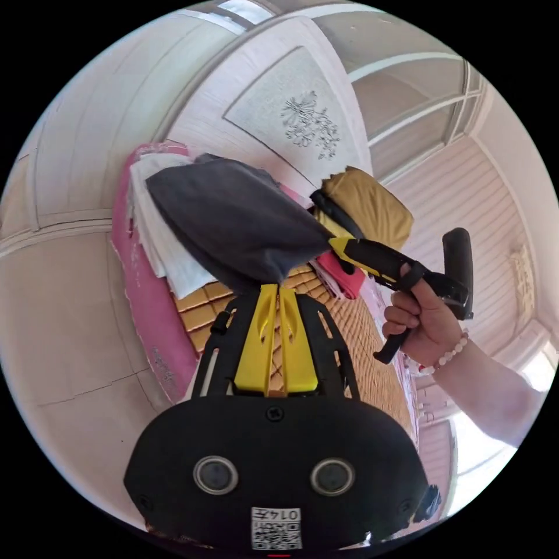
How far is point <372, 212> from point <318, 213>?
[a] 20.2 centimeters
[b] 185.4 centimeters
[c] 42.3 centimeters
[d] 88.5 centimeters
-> [a] 20.2 centimeters
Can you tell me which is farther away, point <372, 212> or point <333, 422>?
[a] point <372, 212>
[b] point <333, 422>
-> [a] point <372, 212>
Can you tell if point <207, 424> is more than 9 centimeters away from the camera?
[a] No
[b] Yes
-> [a] No
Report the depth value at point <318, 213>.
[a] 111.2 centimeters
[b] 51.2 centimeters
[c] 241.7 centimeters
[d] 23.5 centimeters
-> [b] 51.2 centimeters
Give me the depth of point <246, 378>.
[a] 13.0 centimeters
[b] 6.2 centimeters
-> [b] 6.2 centimeters
